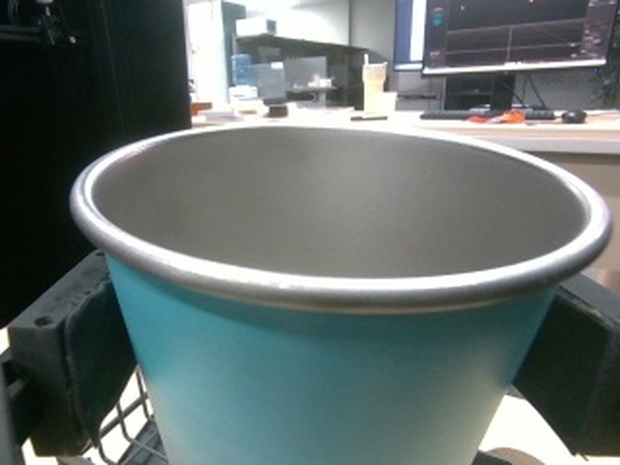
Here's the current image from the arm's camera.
depth from camera for point (47, 134)
Use inches.
45.3
Measured from the camera, is point (570, 22) farther than the cup at (330, 357)? True or false?
True.
Identify the one closer to the camera: point (285, 45) or point (31, 227).
point (31, 227)
Which is nearer in depth, point (70, 132) or point (55, 345)?
point (55, 345)
I want to know how far point (349, 167) is from the camera. Use inches.
4.9
